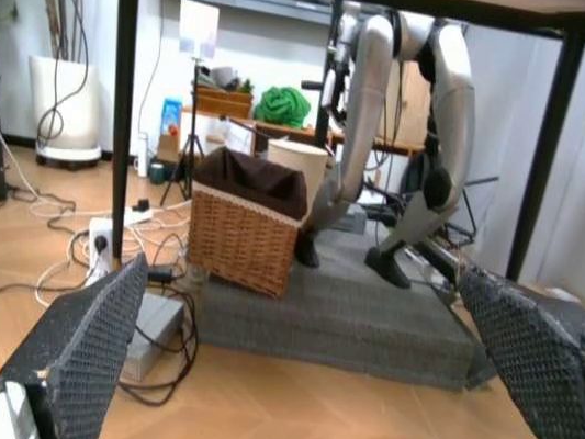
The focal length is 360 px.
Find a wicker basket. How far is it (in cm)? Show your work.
Location: (242, 241)
Edges: (190, 223), (291, 259)
Size in the image = √((291 - 190)² + (259 - 223)²) = 107 px
Real size ≈ 28.9 cm
Depth = focal length × real size / size in the image = 360 × 28.9 / 107 = 97.2 cm
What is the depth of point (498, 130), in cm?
182.1
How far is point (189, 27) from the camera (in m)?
1.93
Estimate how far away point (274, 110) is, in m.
2.27
